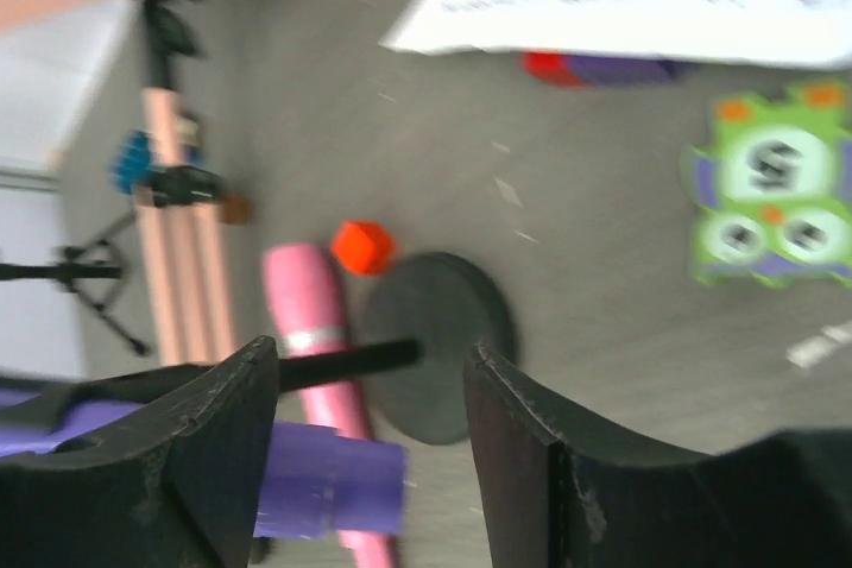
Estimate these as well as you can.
Relative to the gripper, is the pink microphone on the left?
A: Yes
B: No
=> A
Along the gripper's pointing direction, how far is the fingertip plane from the pink microphone?
A: 1.4 cm
B: 3.1 cm
C: 14.2 cm
D: 6.6 cm
=> C
